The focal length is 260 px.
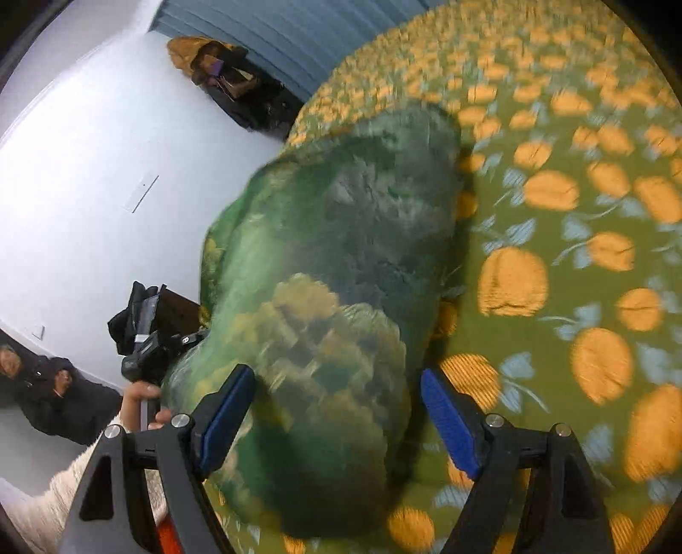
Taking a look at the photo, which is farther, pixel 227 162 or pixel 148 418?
pixel 227 162

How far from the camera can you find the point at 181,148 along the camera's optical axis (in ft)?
4.890

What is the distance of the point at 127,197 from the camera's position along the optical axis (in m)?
1.235

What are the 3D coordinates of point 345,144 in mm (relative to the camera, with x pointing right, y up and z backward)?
(7, 108, -166)

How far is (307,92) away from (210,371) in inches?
102.73

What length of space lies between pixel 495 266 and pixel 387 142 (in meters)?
0.109

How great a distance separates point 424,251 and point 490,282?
0.160 feet

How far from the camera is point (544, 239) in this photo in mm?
122

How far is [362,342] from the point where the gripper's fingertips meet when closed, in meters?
0.021

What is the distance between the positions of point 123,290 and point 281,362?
1.719 metres

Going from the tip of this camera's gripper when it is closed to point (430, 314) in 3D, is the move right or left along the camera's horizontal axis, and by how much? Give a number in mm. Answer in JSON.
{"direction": "right", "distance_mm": 49}

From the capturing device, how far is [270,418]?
10.7 centimetres

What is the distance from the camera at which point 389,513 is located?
0.118 metres

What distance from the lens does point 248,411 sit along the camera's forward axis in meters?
0.110

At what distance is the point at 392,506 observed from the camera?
4.71 inches

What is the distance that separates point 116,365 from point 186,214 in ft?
3.670

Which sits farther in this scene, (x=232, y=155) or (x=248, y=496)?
(x=232, y=155)

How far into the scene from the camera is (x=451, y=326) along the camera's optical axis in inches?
5.88

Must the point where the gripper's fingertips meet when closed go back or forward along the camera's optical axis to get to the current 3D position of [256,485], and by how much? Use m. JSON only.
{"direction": "back", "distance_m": 0.034}

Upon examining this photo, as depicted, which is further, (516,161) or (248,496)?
(516,161)

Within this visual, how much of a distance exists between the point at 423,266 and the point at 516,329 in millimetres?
65

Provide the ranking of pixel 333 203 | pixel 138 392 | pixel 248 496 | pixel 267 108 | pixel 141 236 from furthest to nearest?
pixel 267 108
pixel 141 236
pixel 138 392
pixel 333 203
pixel 248 496

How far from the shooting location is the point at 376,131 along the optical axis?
0.536 feet

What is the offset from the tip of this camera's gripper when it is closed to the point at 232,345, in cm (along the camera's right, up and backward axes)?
(-5.6, 1.0, 0.0)

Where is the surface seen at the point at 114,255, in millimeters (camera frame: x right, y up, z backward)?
(-1396, 247, -1193)

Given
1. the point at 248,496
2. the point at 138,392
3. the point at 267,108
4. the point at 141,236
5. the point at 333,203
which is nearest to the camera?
the point at 248,496

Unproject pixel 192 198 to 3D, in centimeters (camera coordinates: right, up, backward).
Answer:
(-102.8, 69.1, -158.8)
